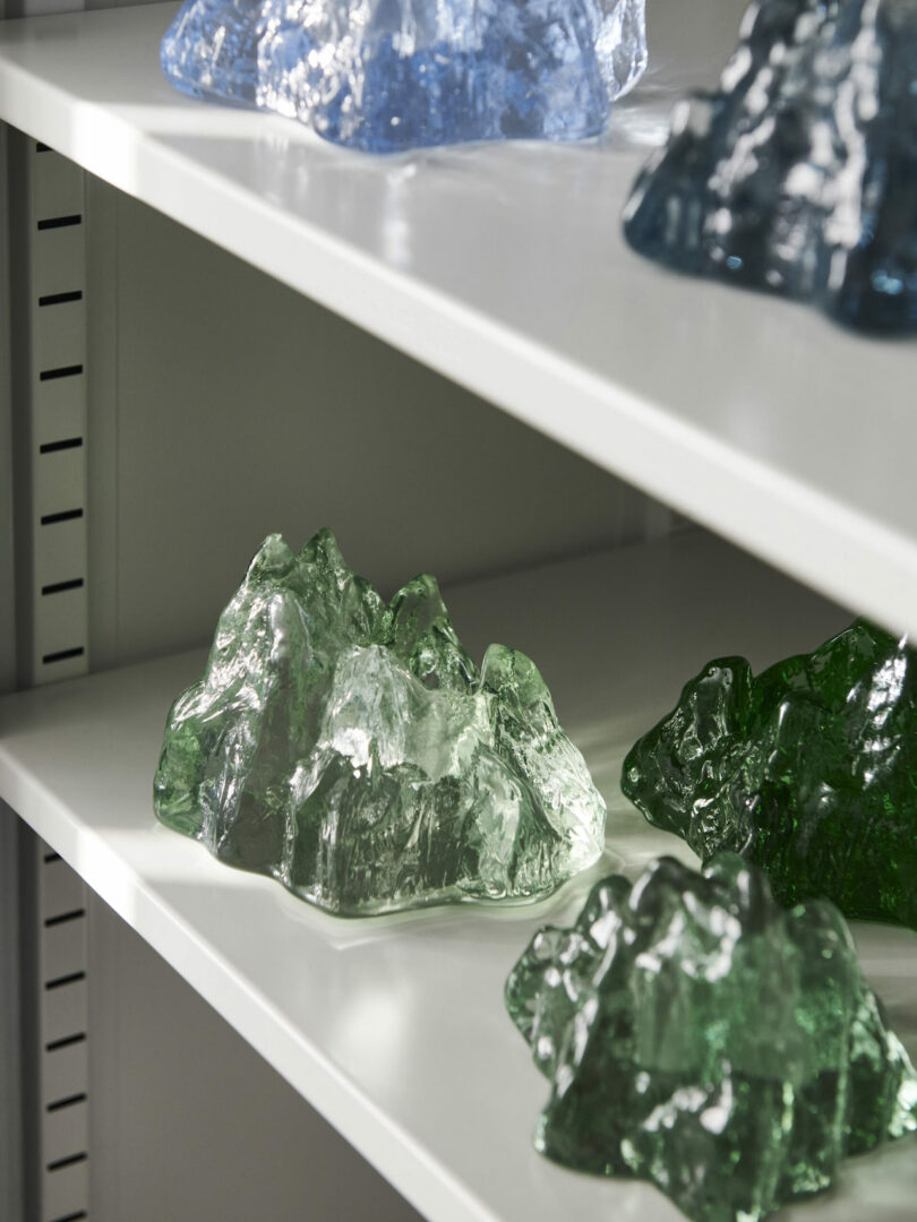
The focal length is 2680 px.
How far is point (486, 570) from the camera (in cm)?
112.1
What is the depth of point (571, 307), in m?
0.69
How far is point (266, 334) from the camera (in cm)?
100.9
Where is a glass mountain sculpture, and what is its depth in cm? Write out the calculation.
Position in the image: (370, 747)
Opposite edges: (205, 673), (598, 850)
Span in the image = √((598 - 205)² + (850 - 673)²) = 431 px
Actual span ≈ 14.0 cm
Depth = focal length × actual span / span in the image = 2680 × 14.0 / 431 = 87.1 cm
